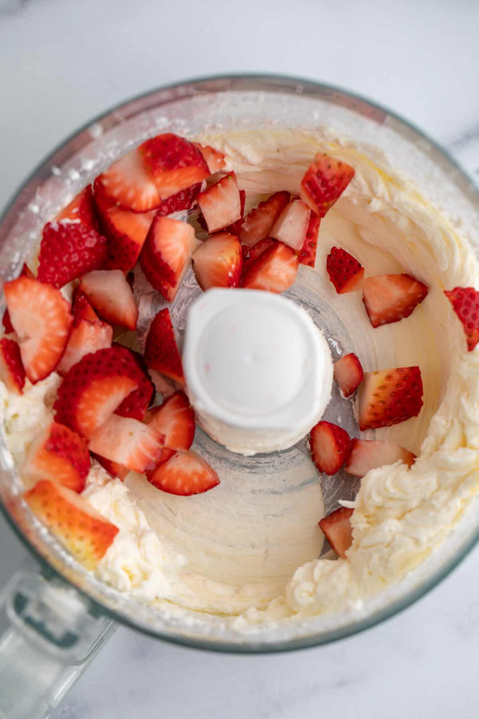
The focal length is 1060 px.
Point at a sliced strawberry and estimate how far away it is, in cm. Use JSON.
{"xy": [72, 521], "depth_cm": 35.6}
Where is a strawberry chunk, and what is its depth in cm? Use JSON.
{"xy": [72, 243], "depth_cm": 37.7}
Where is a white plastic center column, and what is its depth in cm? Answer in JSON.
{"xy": [255, 370], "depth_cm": 35.1}
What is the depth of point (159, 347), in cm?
39.0
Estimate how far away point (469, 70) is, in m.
0.438
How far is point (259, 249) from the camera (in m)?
0.409
